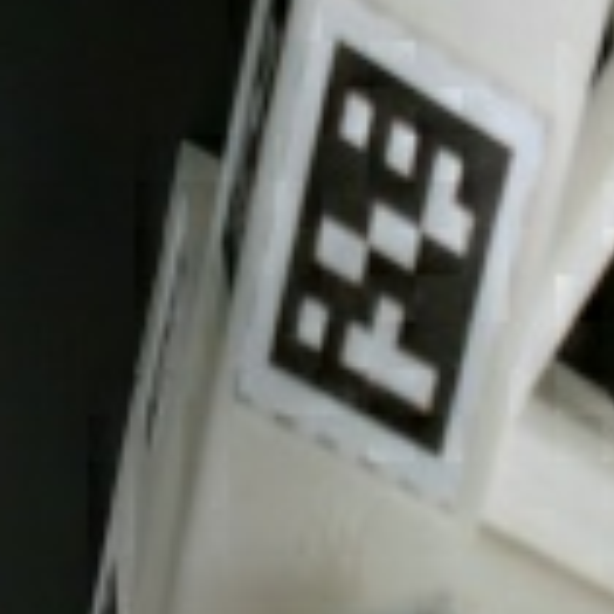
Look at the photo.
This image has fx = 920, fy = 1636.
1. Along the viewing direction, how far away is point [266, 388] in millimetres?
about 99 mm
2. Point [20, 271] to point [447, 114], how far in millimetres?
about 121 mm
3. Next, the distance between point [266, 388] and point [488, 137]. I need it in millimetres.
about 28 mm
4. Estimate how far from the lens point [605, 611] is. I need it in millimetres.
about 117 mm
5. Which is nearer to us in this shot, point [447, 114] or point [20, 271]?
point [447, 114]
